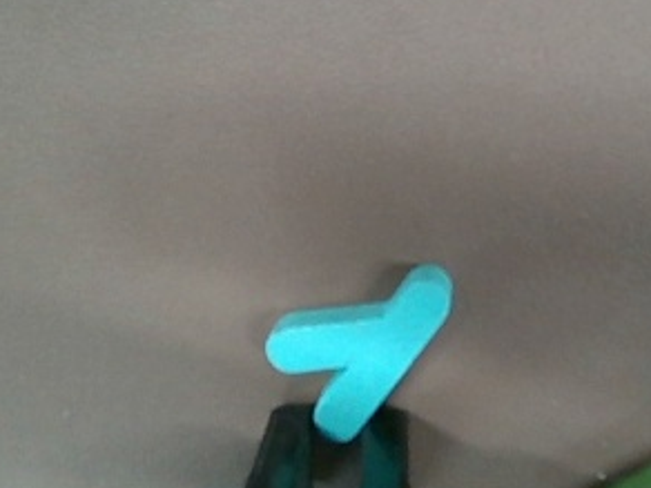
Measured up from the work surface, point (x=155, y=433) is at 0.0in.
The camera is 5.6in above the work surface.
